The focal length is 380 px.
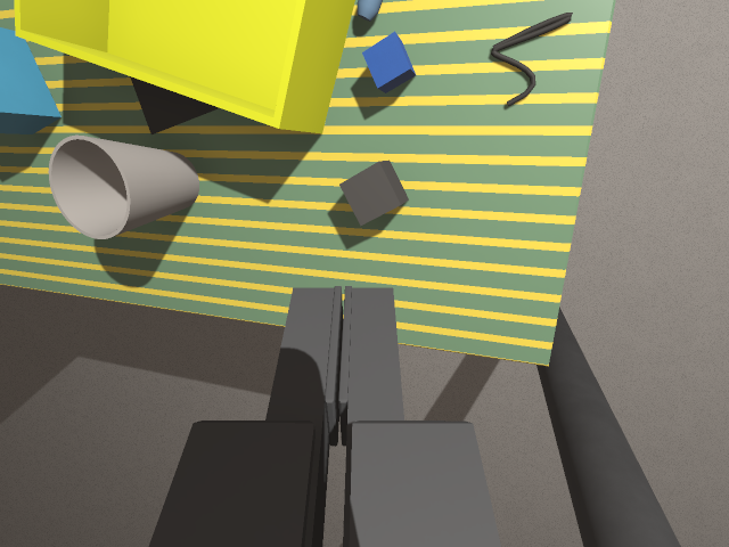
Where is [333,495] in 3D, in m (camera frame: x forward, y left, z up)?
(1.760, 0.143, -1.015)

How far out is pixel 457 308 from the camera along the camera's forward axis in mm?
361

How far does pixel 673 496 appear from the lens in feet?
4.32

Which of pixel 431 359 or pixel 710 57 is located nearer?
pixel 710 57

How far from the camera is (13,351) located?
2121mm

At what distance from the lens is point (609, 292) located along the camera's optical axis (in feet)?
3.89

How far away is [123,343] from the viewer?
1.86 meters

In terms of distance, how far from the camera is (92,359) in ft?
6.41

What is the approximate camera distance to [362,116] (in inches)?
13.18

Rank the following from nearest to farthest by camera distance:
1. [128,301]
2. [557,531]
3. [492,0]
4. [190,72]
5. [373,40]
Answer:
[492,0], [373,40], [190,72], [128,301], [557,531]

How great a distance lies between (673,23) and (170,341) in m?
2.07

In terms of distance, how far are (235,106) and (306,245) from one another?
0.15 meters

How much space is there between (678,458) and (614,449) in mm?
1144

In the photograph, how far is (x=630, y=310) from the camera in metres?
1.18

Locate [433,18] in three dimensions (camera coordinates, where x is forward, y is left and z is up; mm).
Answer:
(299, -54, 198)

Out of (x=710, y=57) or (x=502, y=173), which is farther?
(x=710, y=57)

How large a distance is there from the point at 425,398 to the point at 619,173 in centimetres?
98.3
